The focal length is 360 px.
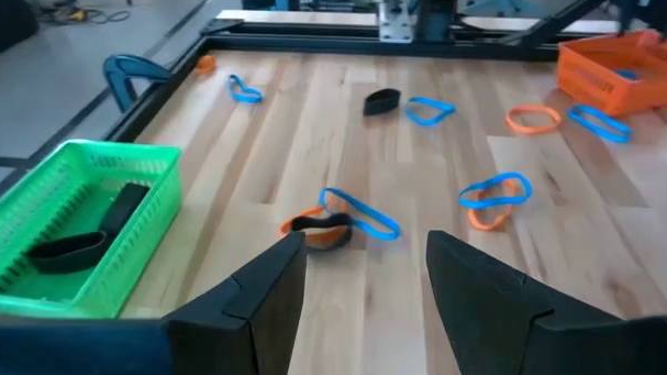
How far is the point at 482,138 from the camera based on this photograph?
1.341ft

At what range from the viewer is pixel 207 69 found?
20.98 inches

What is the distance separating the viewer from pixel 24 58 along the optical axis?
258.6 cm

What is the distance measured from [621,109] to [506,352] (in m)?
0.485

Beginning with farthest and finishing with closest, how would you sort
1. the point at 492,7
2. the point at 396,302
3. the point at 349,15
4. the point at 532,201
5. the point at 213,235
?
the point at 492,7
the point at 349,15
the point at 532,201
the point at 213,235
the point at 396,302

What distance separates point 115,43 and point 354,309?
3.269m

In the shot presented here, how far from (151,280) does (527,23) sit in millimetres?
720

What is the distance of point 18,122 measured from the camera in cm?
199.6

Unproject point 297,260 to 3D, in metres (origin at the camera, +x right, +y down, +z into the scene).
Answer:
(-0.009, 0.018, 0.087)

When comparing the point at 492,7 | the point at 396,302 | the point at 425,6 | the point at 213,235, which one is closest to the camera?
the point at 396,302

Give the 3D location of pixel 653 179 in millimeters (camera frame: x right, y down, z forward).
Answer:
(326, -8, 354)

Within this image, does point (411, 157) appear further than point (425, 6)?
No

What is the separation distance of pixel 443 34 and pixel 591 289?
0.417 meters

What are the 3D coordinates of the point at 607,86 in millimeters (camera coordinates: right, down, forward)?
(323, -119, 410)

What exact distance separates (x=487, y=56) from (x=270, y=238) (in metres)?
0.449

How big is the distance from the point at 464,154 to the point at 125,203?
0.339 meters

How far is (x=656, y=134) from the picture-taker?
40.8 cm

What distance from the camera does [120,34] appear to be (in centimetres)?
289.2

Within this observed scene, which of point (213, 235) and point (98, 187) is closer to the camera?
point (213, 235)

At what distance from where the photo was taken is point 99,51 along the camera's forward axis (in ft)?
8.773

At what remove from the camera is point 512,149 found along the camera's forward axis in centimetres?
39.3

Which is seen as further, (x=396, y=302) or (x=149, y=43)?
(x=149, y=43)

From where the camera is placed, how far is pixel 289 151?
39.8cm
